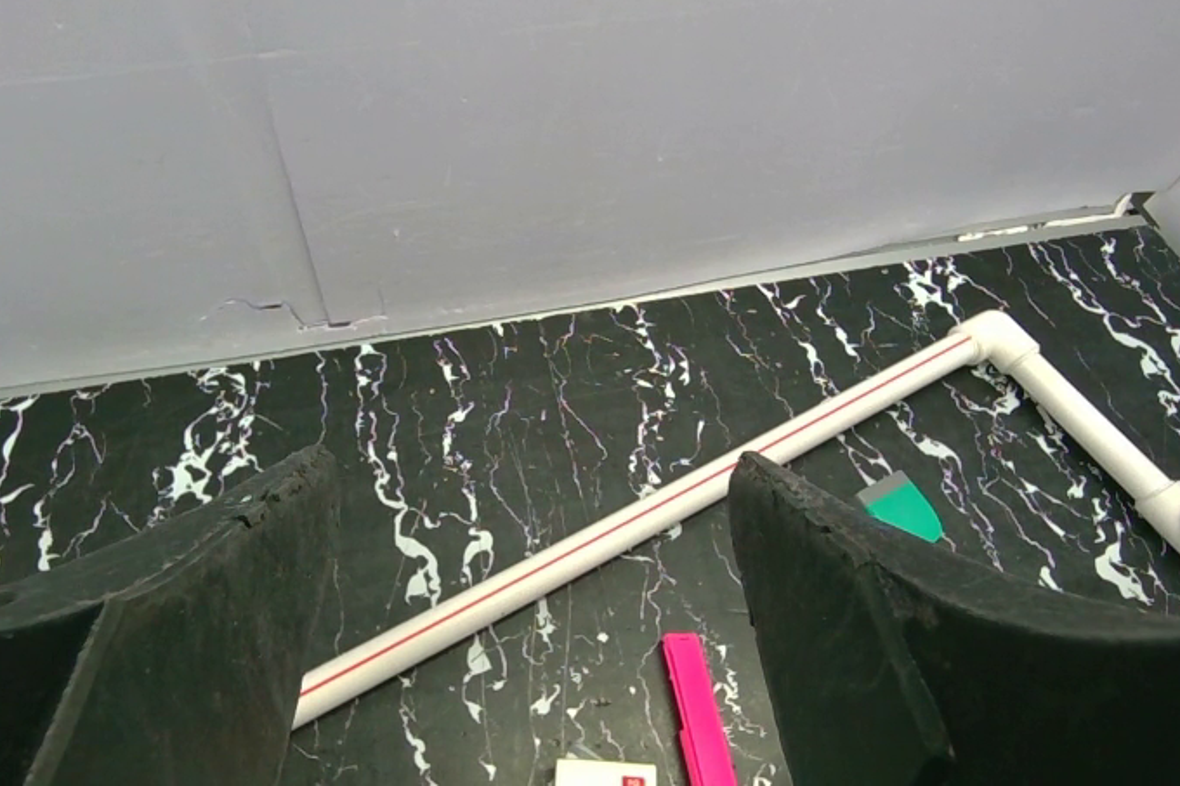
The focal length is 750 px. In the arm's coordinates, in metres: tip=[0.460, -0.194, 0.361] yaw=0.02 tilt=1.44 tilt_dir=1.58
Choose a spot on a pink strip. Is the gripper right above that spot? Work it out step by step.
Pink strip: pixel (701, 733)
Going straight down, the gripper lands at: (507, 719)
Gap right in the image ≈ 0.112 m
Gap up in the image ≈ -0.009 m
Image right, in the arm's axes = (cos(yaw), sin(yaw)) = (cos(0.02), sin(0.02)) = (1.000, 0.020)
Image up, in the arm's axes = (-sin(yaw), cos(yaw)) = (-0.020, 1.000)
Move = gap right * image right + gap up * image up = 0.112 * (1.000, 0.020) + (-0.009) * (-0.020, 1.000) = (0.112, -0.007) m
Target = tip + move = (0.460, -0.194) + (0.112, -0.007) = (0.572, -0.201) m
Length of the move = sqrt(0.112^2 + (-0.007)^2) = 0.112 m
Lined up (within 0.02 m)? 0.112 >= 0.02, so no
